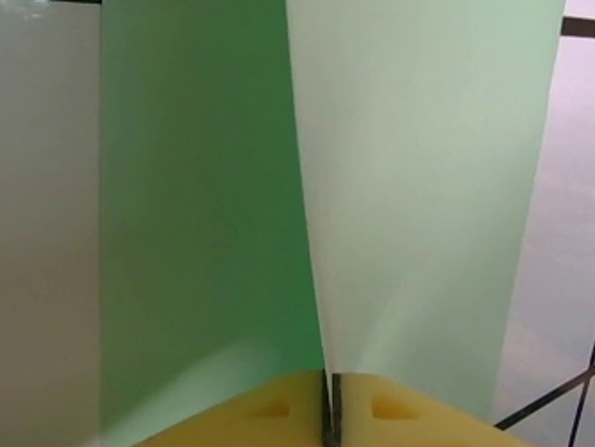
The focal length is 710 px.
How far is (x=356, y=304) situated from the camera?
10.8 centimetres

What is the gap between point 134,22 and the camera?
81 mm

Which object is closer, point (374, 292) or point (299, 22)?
point (299, 22)

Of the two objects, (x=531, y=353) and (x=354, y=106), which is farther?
(x=531, y=353)

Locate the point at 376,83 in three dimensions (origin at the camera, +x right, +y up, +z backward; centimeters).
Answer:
(1.1, 1.9, -9.6)

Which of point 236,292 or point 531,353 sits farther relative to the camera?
point 531,353

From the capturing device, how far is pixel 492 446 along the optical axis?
73 millimetres

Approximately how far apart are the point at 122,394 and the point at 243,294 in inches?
0.83

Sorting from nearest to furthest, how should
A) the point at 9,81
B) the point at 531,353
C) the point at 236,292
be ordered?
the point at 9,81
the point at 236,292
the point at 531,353

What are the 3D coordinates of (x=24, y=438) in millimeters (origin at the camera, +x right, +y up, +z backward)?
(-34, -27, -92)

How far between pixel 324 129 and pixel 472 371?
84 mm

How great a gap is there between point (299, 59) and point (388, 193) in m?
0.028

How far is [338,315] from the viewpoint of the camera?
106mm

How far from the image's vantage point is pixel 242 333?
10.2cm

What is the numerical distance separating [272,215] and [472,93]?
0.043 metres

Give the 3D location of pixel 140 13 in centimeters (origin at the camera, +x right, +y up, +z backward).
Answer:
(-1.8, 2.4, -8.0)

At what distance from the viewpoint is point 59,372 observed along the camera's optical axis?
0.092m

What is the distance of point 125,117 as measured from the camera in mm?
85

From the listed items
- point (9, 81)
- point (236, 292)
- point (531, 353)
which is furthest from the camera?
point (531, 353)

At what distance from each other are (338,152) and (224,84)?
1.9 centimetres

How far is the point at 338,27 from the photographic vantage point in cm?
8.9

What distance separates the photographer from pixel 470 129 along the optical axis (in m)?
0.117
